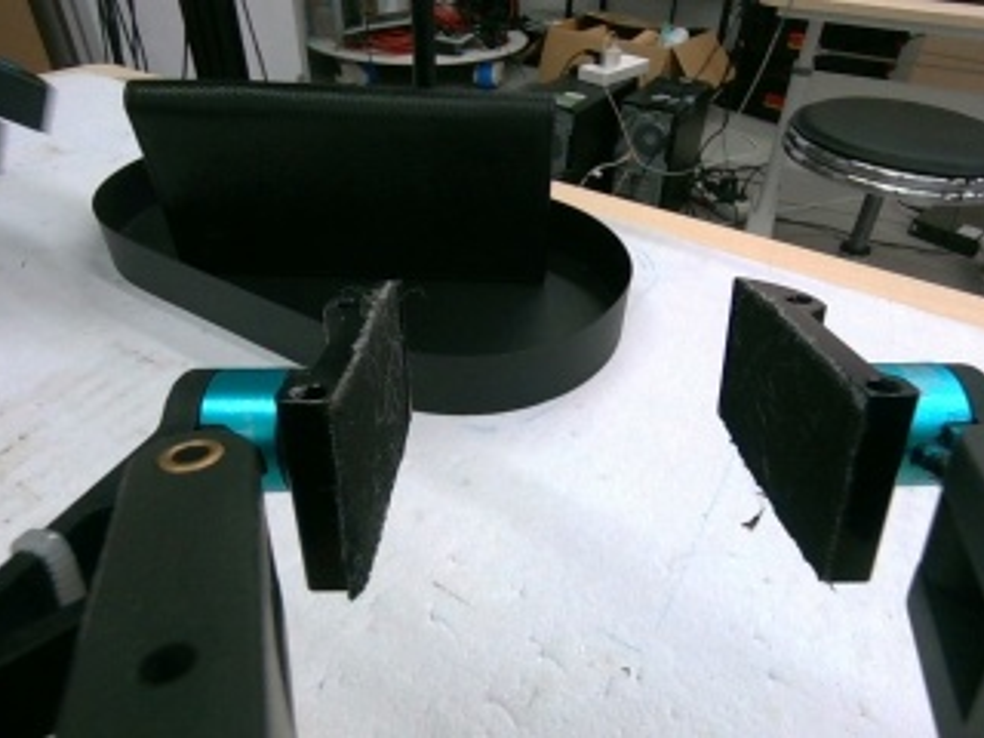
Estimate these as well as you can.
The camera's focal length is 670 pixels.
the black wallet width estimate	9.2 centimetres
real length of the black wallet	18.3 centimetres
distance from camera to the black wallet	30.6 centimetres
